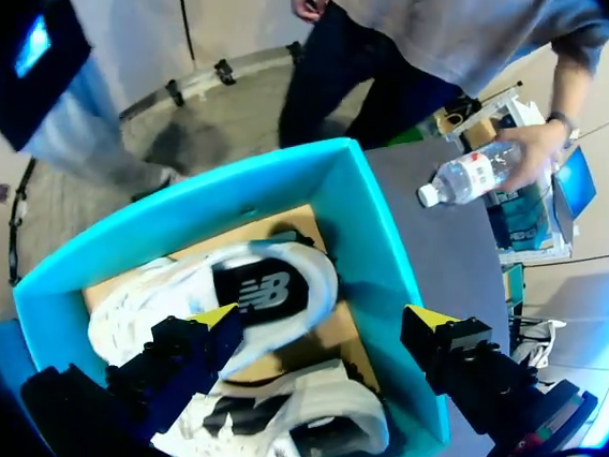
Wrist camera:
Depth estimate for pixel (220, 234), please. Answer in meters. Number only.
0.241
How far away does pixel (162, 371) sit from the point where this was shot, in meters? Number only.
0.049
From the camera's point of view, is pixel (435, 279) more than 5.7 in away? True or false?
true
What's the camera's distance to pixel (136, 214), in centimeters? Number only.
10.8
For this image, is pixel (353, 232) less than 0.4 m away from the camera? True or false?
true
